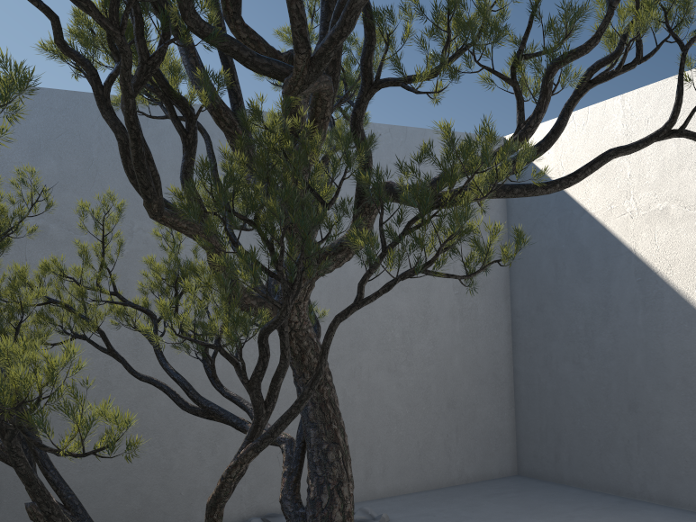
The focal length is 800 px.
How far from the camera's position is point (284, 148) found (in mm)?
1802

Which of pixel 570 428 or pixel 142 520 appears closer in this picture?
pixel 142 520

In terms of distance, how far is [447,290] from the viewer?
6139 millimetres

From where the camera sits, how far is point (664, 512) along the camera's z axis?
482cm

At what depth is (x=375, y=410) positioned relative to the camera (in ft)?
18.8

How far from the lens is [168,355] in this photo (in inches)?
200

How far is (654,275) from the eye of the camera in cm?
514

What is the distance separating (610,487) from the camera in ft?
17.8

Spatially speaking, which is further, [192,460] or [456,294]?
[456,294]

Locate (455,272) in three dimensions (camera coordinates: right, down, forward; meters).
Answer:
(0.83, 0.09, 6.19)

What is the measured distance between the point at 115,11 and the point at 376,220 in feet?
14.6

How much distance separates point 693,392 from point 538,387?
4.73 ft

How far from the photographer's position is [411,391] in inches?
232

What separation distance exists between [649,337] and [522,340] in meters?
1.28

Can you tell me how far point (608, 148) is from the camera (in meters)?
5.53

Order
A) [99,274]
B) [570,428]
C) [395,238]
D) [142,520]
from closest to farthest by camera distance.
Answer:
[395,238], [99,274], [142,520], [570,428]

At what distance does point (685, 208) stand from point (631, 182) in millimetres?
487

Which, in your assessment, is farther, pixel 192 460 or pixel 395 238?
pixel 192 460

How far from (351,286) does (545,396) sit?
175 centimetres

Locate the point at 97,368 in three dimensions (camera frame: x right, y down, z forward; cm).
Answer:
(-152, 66, 488)

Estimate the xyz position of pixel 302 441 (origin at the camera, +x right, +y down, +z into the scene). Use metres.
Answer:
(-0.14, 0.56, 2.44)

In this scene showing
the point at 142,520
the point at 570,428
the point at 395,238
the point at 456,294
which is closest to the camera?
the point at 395,238

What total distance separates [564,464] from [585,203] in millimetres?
1949
